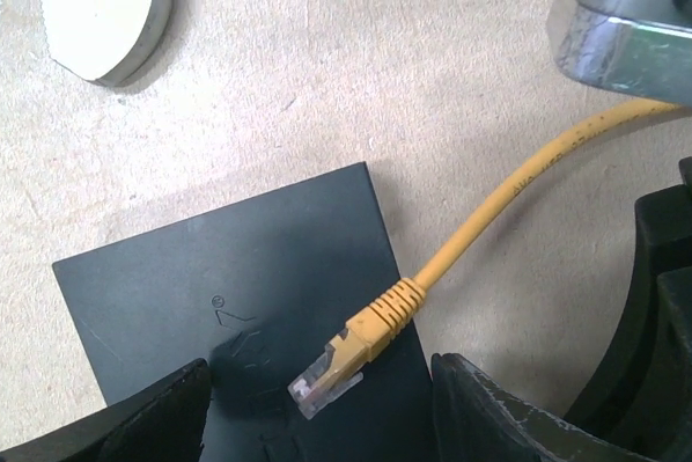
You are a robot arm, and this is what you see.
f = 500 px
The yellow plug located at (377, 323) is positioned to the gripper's right.
